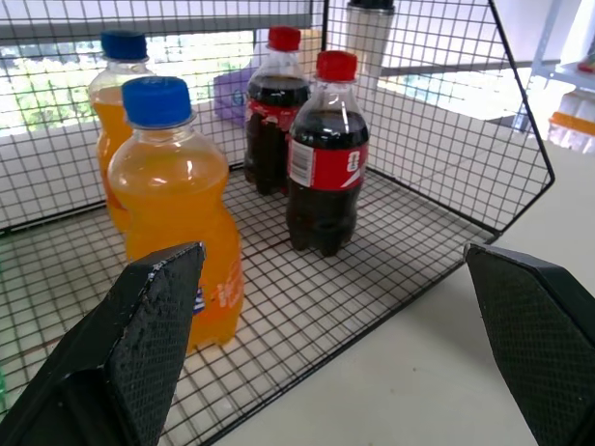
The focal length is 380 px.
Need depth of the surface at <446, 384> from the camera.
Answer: 22.3 centimeters
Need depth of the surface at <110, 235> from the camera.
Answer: 32.8 centimeters
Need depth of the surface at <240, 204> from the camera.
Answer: 37.9 centimeters
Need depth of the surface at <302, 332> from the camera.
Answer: 25.3 centimeters
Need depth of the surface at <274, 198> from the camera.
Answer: 39.7 centimeters
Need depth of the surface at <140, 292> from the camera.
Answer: 6.8 centimeters
